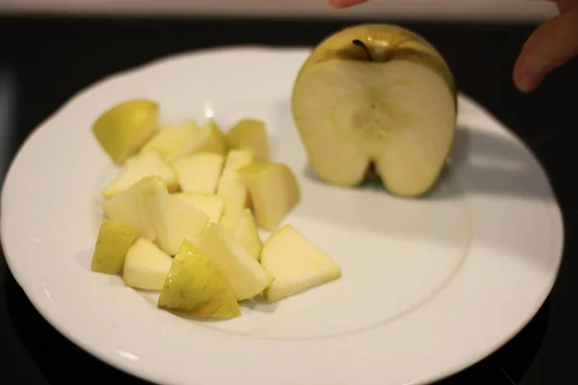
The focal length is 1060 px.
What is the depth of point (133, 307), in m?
0.430
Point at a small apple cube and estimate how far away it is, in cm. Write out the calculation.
Location: (197, 287)
Edge pixels: (171, 265), (233, 318)
Size in the image = sqrt((233 - 171)^2 + (318 - 265)^2) = 82 px
True size ≈ 3.3 cm
Distance = focal length * true size / size in the image = 1060 * 3.3 / 82 = 42.7 cm
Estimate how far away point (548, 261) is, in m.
0.456
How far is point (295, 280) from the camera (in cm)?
45.2
